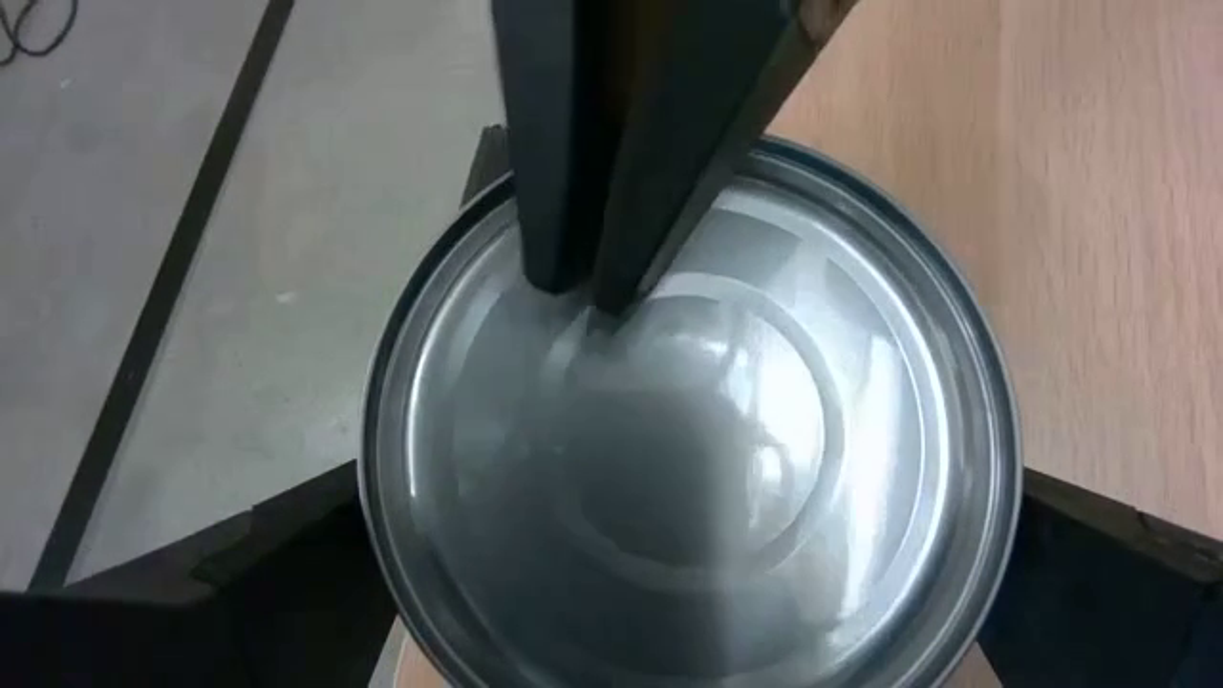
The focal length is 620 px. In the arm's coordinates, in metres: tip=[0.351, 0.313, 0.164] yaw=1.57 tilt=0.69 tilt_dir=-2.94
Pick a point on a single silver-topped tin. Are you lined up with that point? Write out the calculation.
Single silver-topped tin: at (690, 421)
Where the gripper would land, going straight down: (674, 458)
Gap right in the picture ≈ 0.005 m
Gap up in the picture ≈ 0.000 m
Picture right, in the arm's axes = (cos(yaw), sin(yaw)) = (cos(1.57), sin(1.57)) = (0.001, 1.000)
Picture up, in the arm's axes = (-sin(yaw), cos(yaw)) = (-1.000, 0.001)
Move = gap right · picture right + gap up · picture up = 0.005 · (0.001, 1.000) + 0.000 · (-1.000, 0.001) = (0.000, 0.005) m
New position = tip + move = (0.351, 0.313) + (0.000, 0.005) = (0.351, 0.318) m
Distance to move = √(0.000² + 0.005²) = 0.005 m
Lined up (within 0.02 m)? 0.005 < 0.02, so yes
